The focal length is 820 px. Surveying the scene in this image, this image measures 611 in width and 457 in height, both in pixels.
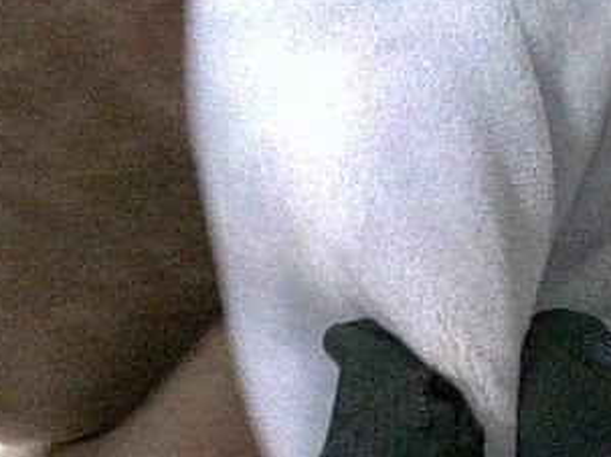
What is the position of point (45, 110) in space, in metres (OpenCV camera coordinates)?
(-0.149, -0.068, 0.504)

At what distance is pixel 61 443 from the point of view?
627mm

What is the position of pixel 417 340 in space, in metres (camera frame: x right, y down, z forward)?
(0.010, 0.010, 0.075)

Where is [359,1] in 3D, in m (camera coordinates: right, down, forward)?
(0.007, -0.029, 0.108)

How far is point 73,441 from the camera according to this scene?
0.628 m

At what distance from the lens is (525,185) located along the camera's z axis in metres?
0.083

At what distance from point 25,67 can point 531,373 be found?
47.1cm

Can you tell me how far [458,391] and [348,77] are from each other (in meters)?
0.044

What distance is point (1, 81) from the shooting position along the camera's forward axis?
19.65 inches

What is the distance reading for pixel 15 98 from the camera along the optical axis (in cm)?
50.2

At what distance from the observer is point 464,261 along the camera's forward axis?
7.6cm

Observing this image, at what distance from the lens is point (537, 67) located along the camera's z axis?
9.8 centimetres

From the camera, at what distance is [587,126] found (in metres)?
0.100

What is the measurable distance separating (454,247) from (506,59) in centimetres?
2.5

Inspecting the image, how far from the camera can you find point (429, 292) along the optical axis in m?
0.076
